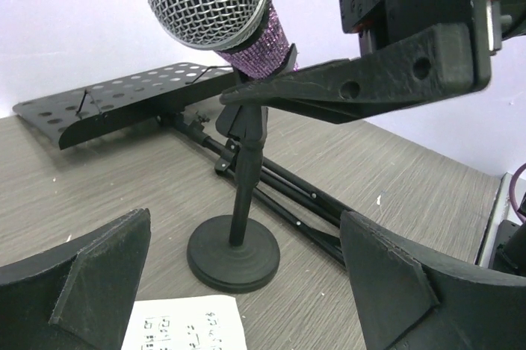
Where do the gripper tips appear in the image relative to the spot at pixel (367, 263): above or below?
Above.
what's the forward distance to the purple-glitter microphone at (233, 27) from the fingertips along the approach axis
0.053 metres forward.
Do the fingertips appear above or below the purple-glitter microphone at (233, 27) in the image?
Below.
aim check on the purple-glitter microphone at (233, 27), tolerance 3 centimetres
No.
